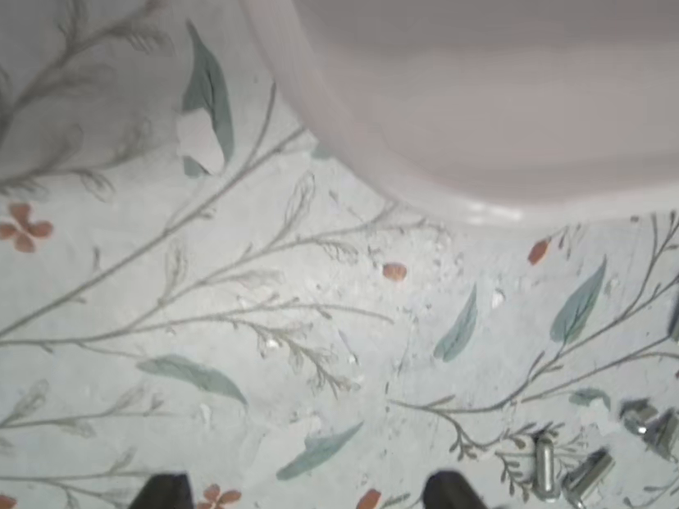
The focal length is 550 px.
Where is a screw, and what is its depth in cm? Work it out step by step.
Location: (586, 475)
Endpoints: (568, 502), (603, 448)
Size in pixels = sqrt((603 - 568)^2 + (502 - 448)^2) = 64 px
Real size ≈ 2.3 cm
Depth = focal length * real size / size in pixels = 550 * 2.3 / 64 = 19.8 cm
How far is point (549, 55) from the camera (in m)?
0.147
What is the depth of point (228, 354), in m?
0.158
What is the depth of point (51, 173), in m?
0.131
